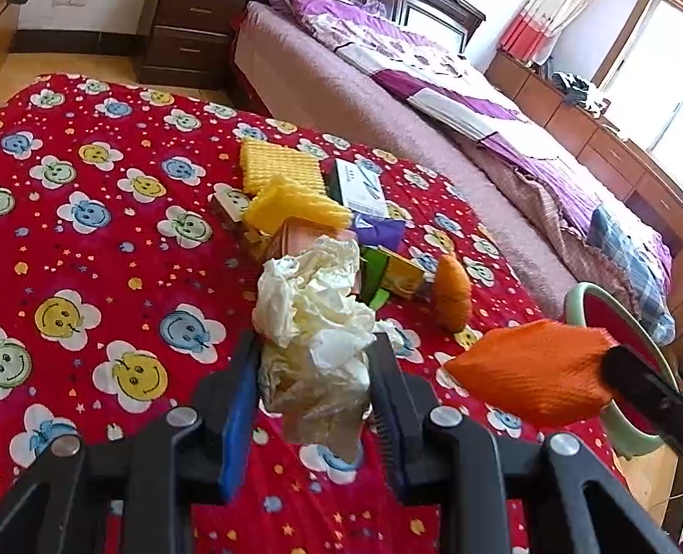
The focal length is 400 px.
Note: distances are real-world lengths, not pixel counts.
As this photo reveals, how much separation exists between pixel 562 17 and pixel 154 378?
3857 millimetres

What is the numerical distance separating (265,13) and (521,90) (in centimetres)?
241.7

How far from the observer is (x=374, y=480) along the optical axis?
20.0cm

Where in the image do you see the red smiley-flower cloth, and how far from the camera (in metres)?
[32,265], 0.183 metres

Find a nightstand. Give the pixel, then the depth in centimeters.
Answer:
(188, 32), 137.4 centimeters

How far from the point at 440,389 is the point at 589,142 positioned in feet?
10.293

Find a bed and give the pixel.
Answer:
(455, 96)

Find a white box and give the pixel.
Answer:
[357,186]

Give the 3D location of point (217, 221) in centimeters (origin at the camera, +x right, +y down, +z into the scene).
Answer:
(-9.2, -4.1, 28.4)

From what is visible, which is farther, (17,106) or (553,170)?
(553,170)

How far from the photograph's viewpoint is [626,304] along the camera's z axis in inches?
27.15

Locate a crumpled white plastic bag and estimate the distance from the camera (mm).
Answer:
(318, 323), 104 mm

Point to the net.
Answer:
(531,374)

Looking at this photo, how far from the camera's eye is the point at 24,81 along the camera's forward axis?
42.96 inches

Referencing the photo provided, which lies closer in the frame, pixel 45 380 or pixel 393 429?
pixel 393 429

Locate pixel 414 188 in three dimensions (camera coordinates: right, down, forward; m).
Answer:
(0.090, -0.106, 0.473)

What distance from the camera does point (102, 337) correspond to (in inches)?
7.18

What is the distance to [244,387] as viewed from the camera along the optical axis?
0.297ft

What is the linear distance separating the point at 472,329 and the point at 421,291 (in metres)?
0.058

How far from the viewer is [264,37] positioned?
52.75 inches

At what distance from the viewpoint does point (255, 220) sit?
0.744 feet

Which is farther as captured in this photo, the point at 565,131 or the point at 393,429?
the point at 565,131

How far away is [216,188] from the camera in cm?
30.9
